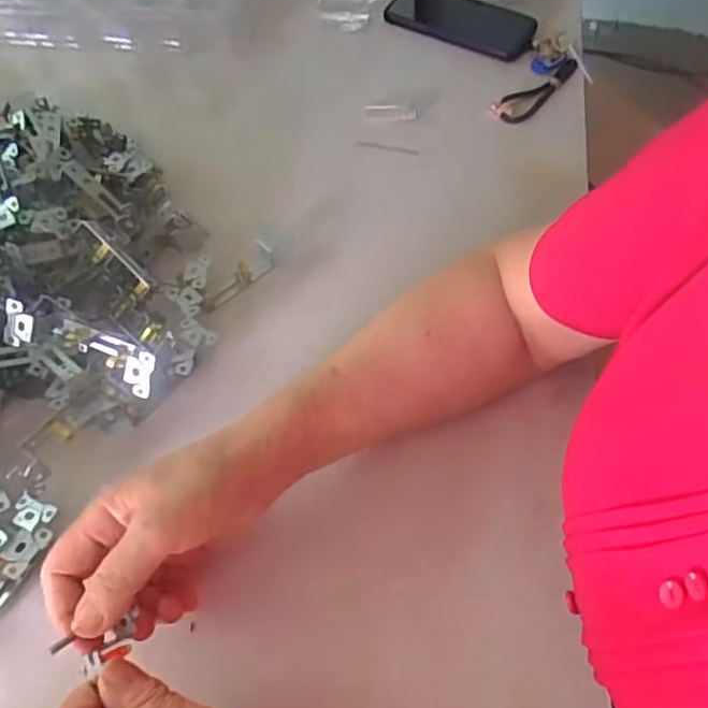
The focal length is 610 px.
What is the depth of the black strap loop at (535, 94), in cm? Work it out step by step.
Edge pixels: (495, 116), (578, 65)
Physical span ≈ 10.2 cm
Apparent span = √((578 − 495)² + (116 − 65)²) = 97 px
Distance from the camera = focal length × physical span / apparent span = 610 × 10.2 / 97 = 64.1 cm
